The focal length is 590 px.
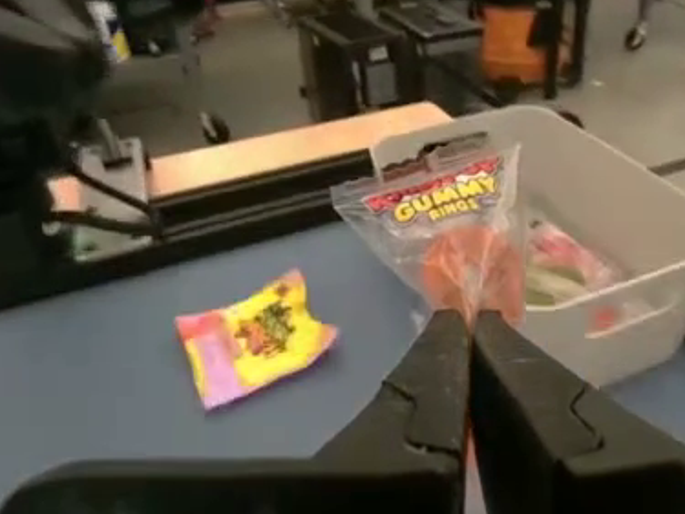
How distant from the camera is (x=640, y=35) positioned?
310.4 centimetres

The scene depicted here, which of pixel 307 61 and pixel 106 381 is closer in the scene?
pixel 106 381

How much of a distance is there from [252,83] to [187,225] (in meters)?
2.832

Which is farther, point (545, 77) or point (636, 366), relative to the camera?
point (545, 77)

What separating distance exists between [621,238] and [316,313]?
0.654 feet

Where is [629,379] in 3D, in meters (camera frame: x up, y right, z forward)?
(-0.066, 0.155, 0.307)

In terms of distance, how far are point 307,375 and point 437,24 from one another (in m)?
1.954

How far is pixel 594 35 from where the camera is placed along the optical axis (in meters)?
3.353

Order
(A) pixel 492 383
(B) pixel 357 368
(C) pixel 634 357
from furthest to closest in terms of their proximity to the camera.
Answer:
1. (B) pixel 357 368
2. (C) pixel 634 357
3. (A) pixel 492 383

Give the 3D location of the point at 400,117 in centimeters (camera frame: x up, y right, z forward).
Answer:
(14.7, 6.3, 62.2)

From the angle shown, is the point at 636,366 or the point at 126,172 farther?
the point at 126,172

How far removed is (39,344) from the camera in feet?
1.271

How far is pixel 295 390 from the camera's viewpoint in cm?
33.1

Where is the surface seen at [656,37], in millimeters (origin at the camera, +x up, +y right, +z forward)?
(1292, 1850, 3244)

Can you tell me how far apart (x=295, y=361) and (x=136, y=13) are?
0.624ft

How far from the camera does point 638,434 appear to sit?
0.060 metres

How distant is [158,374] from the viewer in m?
0.355

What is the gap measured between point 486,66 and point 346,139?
2.257 m

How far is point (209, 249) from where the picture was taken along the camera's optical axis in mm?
444

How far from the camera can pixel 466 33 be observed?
195.8 cm

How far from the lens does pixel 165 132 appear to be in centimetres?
270.5

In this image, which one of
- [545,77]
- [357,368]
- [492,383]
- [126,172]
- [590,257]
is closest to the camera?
[492,383]

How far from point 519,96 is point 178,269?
249.9 cm
